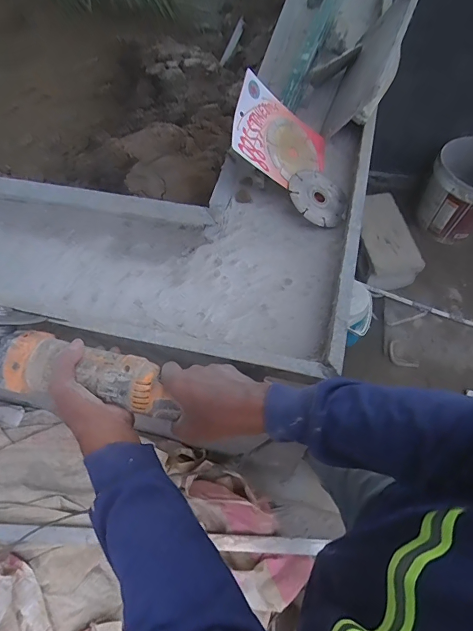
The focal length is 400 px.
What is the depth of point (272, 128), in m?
0.581
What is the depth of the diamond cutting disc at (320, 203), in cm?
60.2
